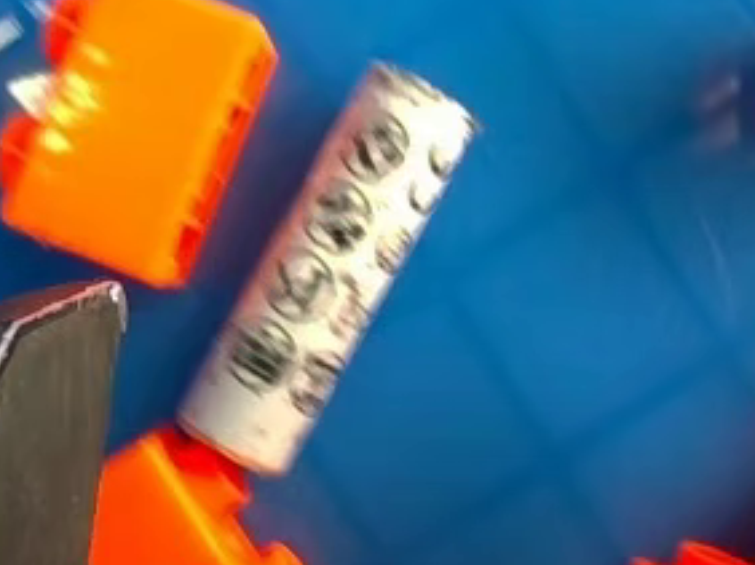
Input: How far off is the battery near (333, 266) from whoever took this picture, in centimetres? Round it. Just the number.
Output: 13
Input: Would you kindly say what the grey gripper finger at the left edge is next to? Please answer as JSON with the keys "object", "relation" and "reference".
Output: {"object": "grey gripper finger", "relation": "next to", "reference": "orange plastic piece at the bottom of the photo"}
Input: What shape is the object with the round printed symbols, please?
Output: A cylinder
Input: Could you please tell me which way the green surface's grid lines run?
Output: The surface with the grid lines is blue rather than green, and its lines run diagonally across the photo.
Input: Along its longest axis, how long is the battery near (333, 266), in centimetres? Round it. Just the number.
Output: 5
